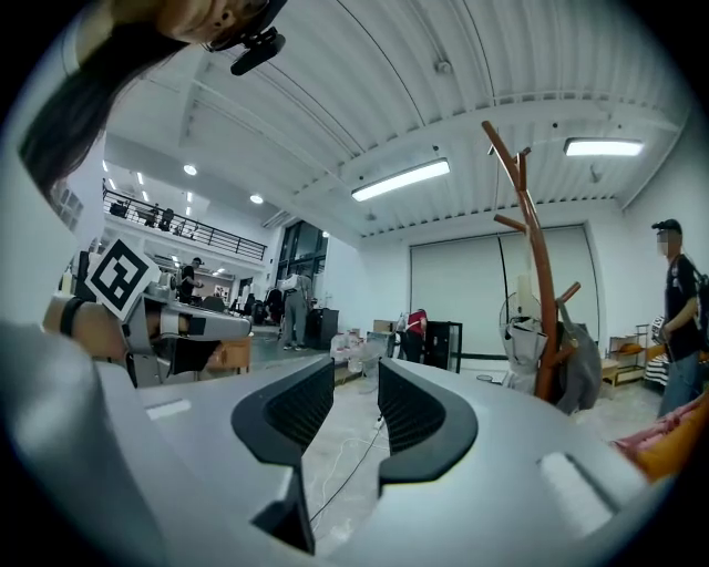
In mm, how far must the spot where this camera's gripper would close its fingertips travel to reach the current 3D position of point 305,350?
3252

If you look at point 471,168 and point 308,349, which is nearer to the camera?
point 471,168

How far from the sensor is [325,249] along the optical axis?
526.1 cm

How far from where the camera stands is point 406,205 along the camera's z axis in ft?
8.484

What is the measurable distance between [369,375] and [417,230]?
2.815m

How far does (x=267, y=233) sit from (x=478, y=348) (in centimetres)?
899.1

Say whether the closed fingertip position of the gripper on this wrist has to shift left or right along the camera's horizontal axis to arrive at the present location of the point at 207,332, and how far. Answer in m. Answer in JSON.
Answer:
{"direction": "left", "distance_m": 0.151}

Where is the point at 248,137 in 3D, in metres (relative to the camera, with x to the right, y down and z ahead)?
(-1.204, -1.575, 1.374)

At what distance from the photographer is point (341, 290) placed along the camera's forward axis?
13.408 ft

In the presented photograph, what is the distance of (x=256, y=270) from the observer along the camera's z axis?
24.646 feet

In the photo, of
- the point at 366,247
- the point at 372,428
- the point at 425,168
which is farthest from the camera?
the point at 366,247

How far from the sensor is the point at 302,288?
9.327ft

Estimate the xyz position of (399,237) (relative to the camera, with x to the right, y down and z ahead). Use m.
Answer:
(0.930, -0.821, 3.395)

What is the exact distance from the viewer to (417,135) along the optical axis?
1.286m

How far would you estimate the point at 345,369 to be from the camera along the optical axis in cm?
257.9

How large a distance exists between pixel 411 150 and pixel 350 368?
3098 millimetres

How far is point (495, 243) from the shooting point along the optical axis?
241.0cm

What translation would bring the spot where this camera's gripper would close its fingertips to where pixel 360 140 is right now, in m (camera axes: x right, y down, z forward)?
(0.067, -1.524, 1.400)

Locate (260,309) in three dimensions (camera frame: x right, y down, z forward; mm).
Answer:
(-3673, 1288, 5970)

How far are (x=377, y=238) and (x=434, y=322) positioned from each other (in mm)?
2188

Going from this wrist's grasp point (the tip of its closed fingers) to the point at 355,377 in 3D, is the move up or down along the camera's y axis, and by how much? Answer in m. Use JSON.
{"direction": "down", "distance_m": 1.568}

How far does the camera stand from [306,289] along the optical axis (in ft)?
9.513

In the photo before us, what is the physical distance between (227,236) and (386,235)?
22.290 feet

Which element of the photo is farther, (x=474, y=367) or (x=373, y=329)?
(x=373, y=329)

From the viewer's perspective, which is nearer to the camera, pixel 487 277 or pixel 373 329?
pixel 487 277

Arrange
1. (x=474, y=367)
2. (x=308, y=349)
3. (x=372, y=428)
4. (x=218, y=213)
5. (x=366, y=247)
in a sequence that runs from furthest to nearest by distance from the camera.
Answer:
(x=218, y=213) > (x=366, y=247) > (x=308, y=349) > (x=474, y=367) > (x=372, y=428)

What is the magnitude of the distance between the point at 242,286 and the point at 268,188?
30.336 feet
